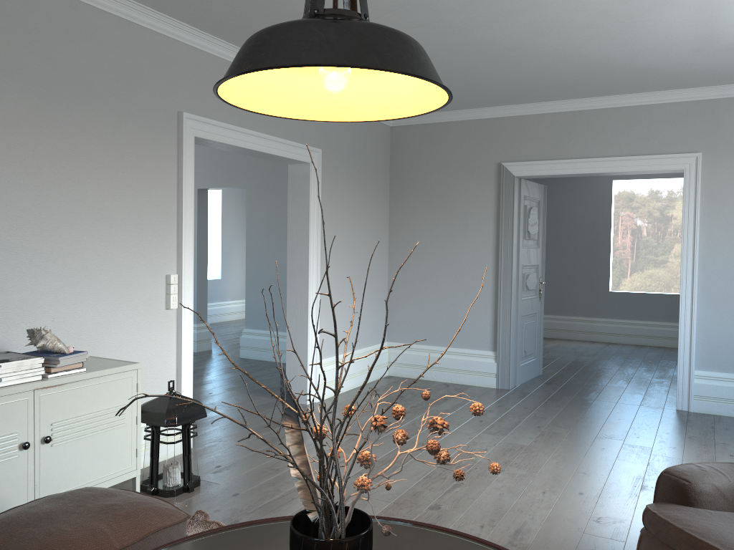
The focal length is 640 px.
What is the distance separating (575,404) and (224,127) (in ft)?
12.3

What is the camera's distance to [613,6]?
3.59 meters

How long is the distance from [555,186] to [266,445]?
709 centimetres

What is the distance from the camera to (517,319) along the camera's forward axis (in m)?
6.32

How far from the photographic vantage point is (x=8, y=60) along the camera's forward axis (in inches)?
121

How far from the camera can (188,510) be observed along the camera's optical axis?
323 centimetres

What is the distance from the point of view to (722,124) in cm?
530

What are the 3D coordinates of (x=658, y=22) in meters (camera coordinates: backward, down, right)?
(-3.83, -1.50, 1.76)

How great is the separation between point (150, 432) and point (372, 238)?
346 cm

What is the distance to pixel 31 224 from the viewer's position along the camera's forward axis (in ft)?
10.5

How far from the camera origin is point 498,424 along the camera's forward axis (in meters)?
4.94

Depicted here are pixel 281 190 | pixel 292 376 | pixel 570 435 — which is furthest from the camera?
pixel 281 190

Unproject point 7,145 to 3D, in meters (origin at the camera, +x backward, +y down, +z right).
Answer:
(-3.08, -0.61, -1.74)

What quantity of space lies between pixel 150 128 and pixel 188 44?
0.67 metres

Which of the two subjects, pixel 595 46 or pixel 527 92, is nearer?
pixel 595 46

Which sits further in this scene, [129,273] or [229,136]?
[229,136]

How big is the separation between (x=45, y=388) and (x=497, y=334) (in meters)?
4.41

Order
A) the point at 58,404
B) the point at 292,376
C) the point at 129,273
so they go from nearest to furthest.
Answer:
the point at 58,404, the point at 129,273, the point at 292,376

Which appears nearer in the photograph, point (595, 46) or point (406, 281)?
point (595, 46)

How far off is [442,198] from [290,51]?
5.43m

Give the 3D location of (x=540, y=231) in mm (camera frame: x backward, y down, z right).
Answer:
(-6815, -421, 1864)

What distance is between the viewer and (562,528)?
310cm

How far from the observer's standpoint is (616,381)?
6.66 metres
